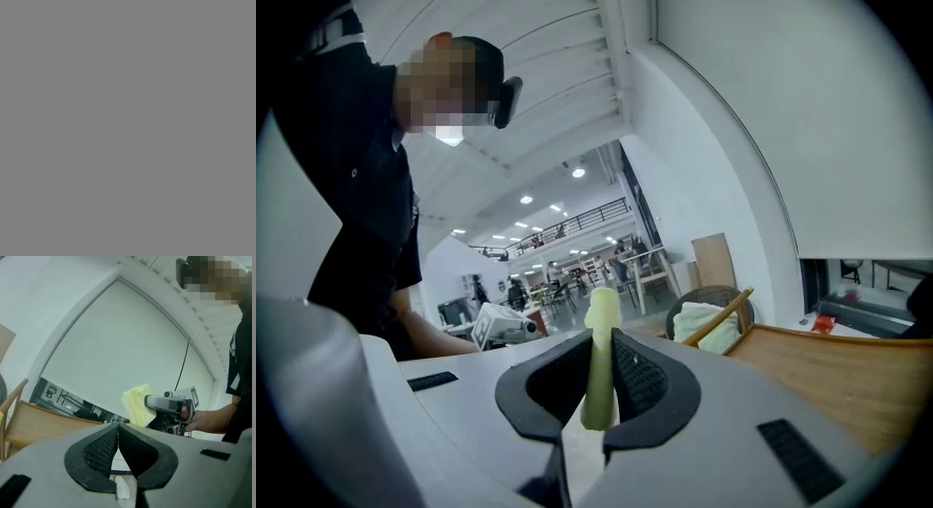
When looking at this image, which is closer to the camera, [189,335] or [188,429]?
[188,429]

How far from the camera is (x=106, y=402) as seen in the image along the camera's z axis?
100.5 cm

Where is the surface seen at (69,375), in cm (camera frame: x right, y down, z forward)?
(-57.1, -6.7, 83.6)

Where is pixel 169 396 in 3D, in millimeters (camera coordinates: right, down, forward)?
(129, 44, 264)

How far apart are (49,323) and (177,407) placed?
1.025 m

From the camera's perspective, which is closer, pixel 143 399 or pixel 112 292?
pixel 143 399

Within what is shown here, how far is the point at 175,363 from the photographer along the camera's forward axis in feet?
4.689

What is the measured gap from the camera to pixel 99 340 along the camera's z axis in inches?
37.00

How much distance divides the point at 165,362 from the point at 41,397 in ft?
5.959

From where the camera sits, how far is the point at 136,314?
111.7 cm

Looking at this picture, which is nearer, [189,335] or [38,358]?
[38,358]

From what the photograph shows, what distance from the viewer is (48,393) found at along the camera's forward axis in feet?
4.526

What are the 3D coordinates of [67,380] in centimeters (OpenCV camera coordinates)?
(-58.8, -1.6, 83.1)

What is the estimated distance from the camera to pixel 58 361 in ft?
2.558

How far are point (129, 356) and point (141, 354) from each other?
180 millimetres

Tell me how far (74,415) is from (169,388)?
1.455 m

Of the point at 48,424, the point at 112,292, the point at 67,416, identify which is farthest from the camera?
the point at 112,292

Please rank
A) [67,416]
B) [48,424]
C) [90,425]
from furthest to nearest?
[90,425] → [67,416] → [48,424]

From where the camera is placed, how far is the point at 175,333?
1438 millimetres

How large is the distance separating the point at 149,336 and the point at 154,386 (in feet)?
2.302

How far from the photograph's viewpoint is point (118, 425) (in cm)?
10.4

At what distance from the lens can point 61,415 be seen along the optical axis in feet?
1.672

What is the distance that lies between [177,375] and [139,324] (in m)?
1.014
